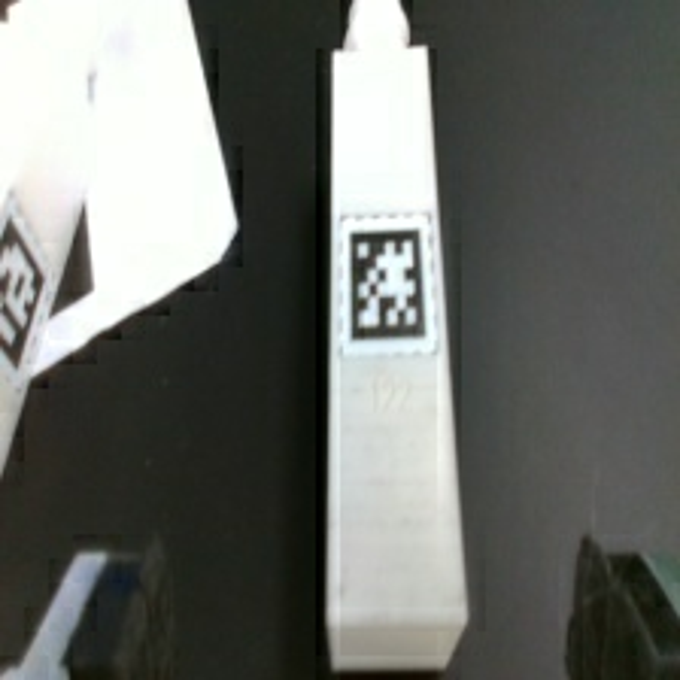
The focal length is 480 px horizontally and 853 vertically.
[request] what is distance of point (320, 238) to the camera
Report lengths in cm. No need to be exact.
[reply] 17
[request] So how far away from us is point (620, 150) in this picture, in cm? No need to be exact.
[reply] 18
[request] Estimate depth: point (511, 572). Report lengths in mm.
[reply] 135
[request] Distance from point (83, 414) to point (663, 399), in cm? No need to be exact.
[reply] 18
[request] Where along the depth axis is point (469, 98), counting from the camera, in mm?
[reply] 189
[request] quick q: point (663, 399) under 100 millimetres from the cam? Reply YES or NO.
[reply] NO
